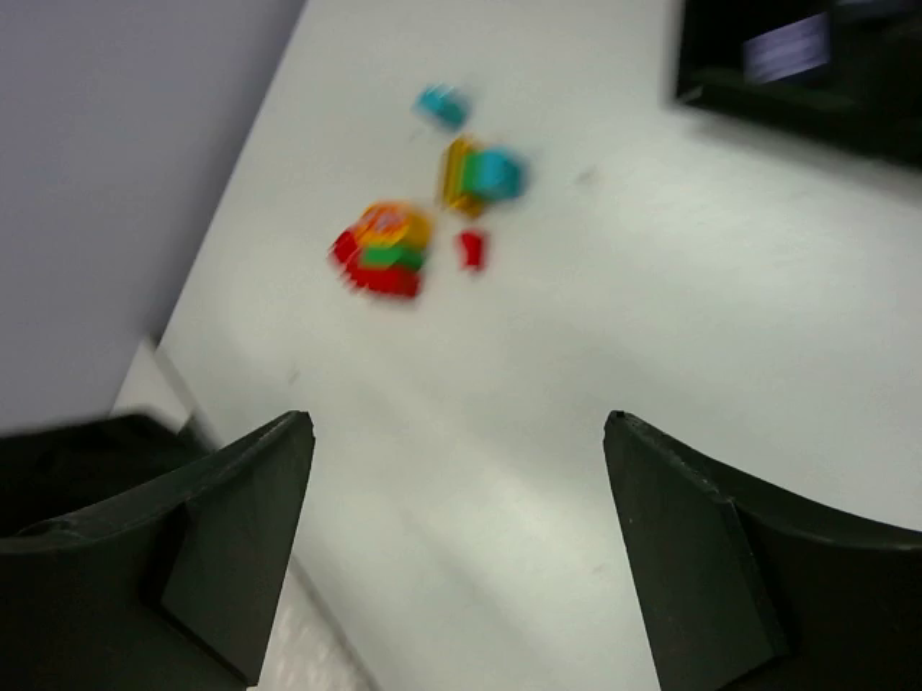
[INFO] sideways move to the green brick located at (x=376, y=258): left: 7.2 centimetres
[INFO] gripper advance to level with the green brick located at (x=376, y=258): 30.5 centimetres
